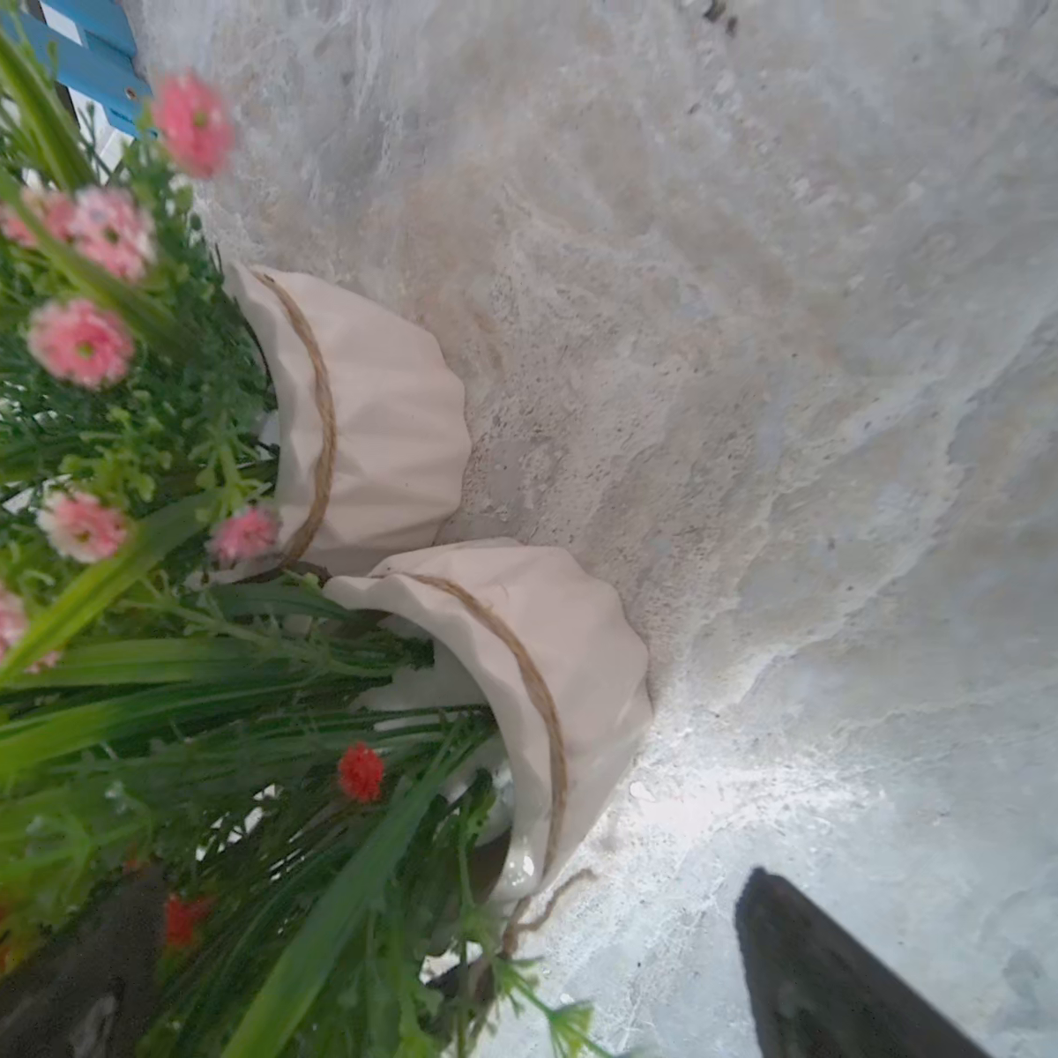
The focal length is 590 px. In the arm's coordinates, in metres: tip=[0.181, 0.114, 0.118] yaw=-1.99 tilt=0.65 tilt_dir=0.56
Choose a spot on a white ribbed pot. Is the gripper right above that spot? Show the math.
White ribbed pot: pixel (366, 387)
Spot straight below the gripper: (564, 777)
Error right in the image ≈ -0.061 m
Error up in the image ≈ 0.085 m
Image right, in the arm's axes = (cos(yaw), sin(yaw)) = (cos(-1.99), sin(-1.99)) = (-0.407, -0.913)
Image up, in the arm's axes = (-sin(yaw), cos(yaw)) = (0.913, -0.407)
Move = error right × image right + error up × image up = -0.061 × (-0.407, -0.913) + 0.085 × (0.913, -0.407) = (0.102, 0.021) m
Target = tip + move = (0.181, 0.114) + (0.102, 0.021) = (0.283, 0.135) m
Length of the move = √(0.102² + 0.021²) = 0.104 m
Lined up (within 0.02 m)? 0.104 ≥ 0.02, so no
